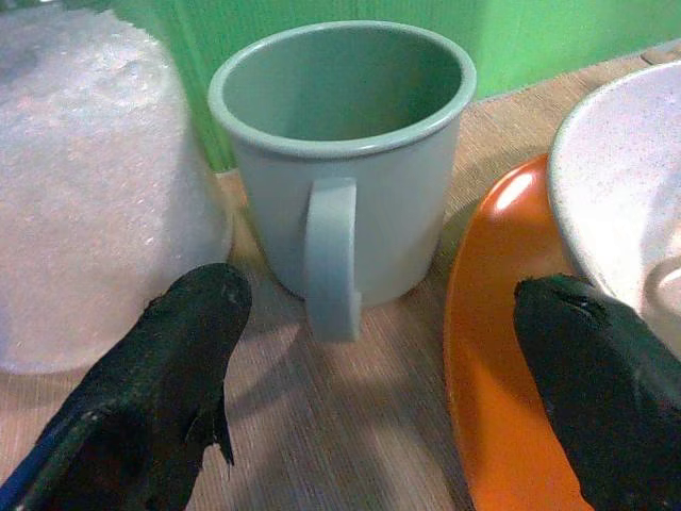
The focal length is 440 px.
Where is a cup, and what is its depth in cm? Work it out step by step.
Pixel: (338, 112)
Opposite edges: (318, 24), (416, 284)
Size in pixels = sqrt((416 - 318)^2 + (284 - 24)^2) = 278 px
True size ≈ 10.2 cm
Depth = focal length * true size / size in pixels = 440 * 10.2 / 278 = 16.1 cm
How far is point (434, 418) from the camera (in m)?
0.145
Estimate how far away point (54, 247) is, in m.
0.117
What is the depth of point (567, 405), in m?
0.077
